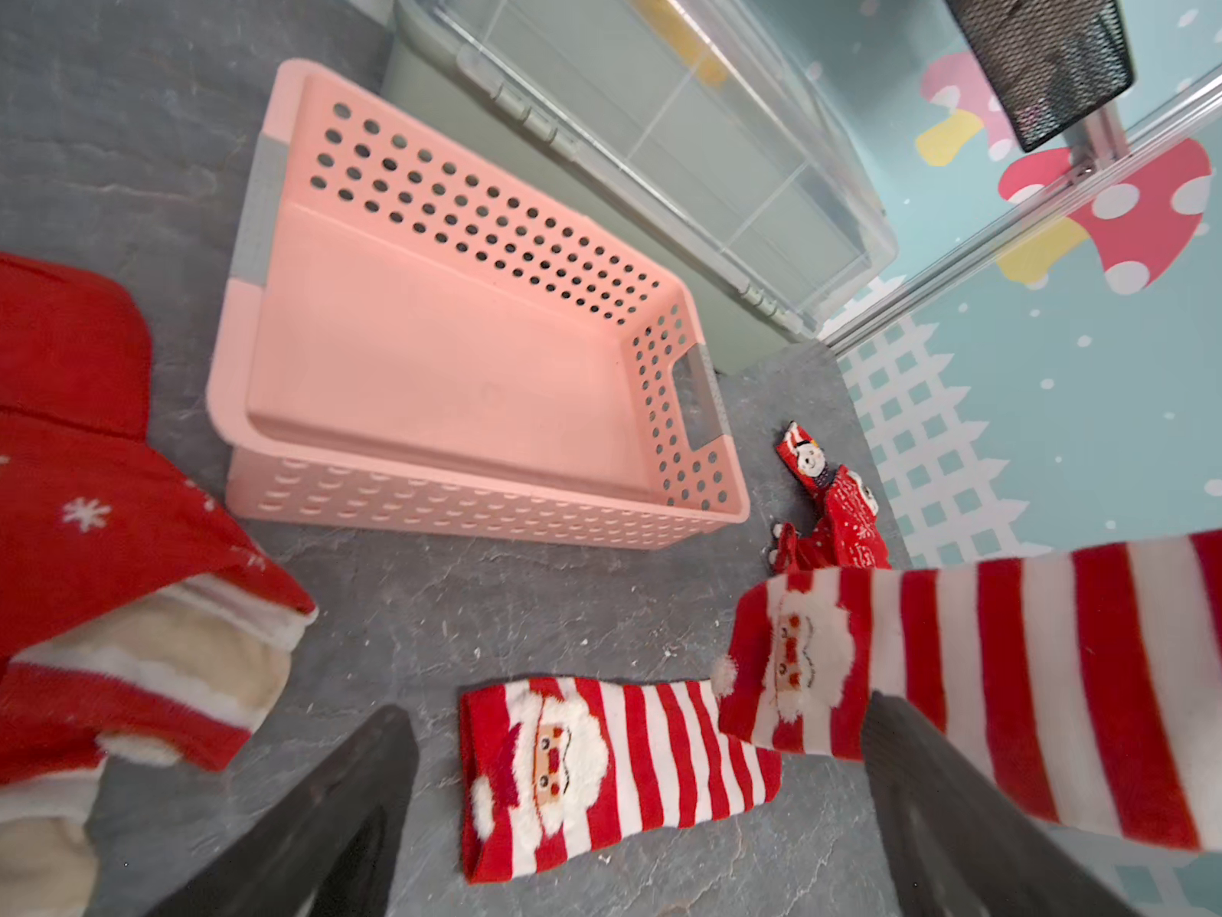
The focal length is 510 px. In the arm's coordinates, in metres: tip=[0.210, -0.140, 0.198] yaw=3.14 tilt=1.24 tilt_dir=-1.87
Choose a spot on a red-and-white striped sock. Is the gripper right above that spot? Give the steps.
Red-and-white striped sock: pixel (595, 761)
Where the gripper would land: (338, 811)
Error right in the image ≈ 0.123 m
Error up in the image ≈ 0.026 m
Image right, in the arm's axes = (cos(yaw), sin(yaw)) = (cos(3.14), sin(3.14)) = (-1.000, 0.002)
Image up, in the arm's axes = (-sin(yaw), cos(yaw)) = (-0.002, -1.000)
Move = error right · image right + error up · image up = 0.123 · (-1.000, 0.002) + 0.026 · (-0.002, -1.000) = (-0.123, -0.026) m
New position = tip + move = (0.210, -0.140) + (-0.123, -0.026) = (0.087, -0.166) m
Length of the move = √((-0.123)² + (-0.026)²) = 0.126 m
Lined up (within 0.02 m)? 0.126 ≥ 0.02, so no
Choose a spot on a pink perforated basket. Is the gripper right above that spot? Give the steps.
Pink perforated basket: pixel (457, 349)
Where the gripper would land: (338, 811)
Error right in the image ≈ -0.006 m, after correcting for the viewing angle (in raw pixels, the point is right of the landing spot)
Error up in the image ≈ 0.241 m
Image right, in the arm's axes = (cos(yaw), sin(yaw)) = (cos(3.14), sin(3.14)) = (-1.000, 0.002)
Image up, in the arm's axes = (-sin(yaw), cos(yaw)) = (-0.002, -1.000)
Move = error right · image right + error up · image up = -0.006 · (-1.000, 0.002) + 0.241 · (-0.002, -1.000) = (0.006, -0.241) m
New position = tip + move = (0.210, -0.140) + (0.006, -0.241) = (0.216, -0.381) m
Length of the move = √(0.006² + (-0.241)²) = 0.241 m
Lined up (within 0.02 m)? 0.241 ≥ 0.02, so no
